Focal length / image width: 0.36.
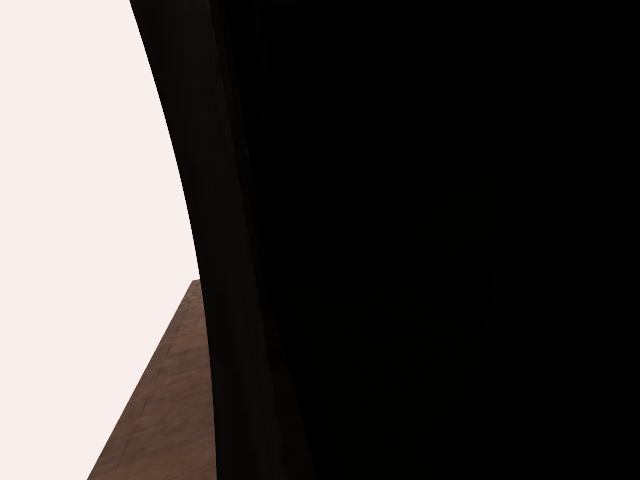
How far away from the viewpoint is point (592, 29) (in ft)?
0.216

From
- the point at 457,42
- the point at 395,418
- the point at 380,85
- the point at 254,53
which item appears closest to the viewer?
the point at 457,42

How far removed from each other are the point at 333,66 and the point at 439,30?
0.133 meters

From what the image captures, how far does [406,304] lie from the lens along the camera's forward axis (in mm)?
170

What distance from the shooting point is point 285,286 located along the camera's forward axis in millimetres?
898

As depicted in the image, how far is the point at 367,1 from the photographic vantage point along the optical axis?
15.8 centimetres

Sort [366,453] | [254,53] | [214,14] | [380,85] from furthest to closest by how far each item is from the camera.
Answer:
[214,14] → [254,53] → [366,453] → [380,85]

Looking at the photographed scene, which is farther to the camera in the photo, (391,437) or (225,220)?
(391,437)

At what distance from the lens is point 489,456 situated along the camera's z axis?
12.2 centimetres

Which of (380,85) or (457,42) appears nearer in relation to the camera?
(457,42)

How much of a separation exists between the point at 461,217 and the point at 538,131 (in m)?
0.043

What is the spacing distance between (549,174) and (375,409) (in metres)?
0.266

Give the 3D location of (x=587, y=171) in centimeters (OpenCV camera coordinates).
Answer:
(7.8, -2.0, 7.1)

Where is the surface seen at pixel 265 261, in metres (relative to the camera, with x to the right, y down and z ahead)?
(-0.459, 0.181, 2.064)

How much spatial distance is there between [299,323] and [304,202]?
16.57 inches

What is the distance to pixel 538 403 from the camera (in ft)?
0.312

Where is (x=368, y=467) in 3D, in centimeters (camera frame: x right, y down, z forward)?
(6.1, 28.7, 30.9)

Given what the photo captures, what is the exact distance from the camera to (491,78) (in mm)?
92

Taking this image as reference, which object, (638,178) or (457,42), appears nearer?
(638,178)

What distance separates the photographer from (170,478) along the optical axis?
93.3 centimetres

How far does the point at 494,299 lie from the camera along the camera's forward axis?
0.106 metres

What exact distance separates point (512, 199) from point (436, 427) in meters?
0.154
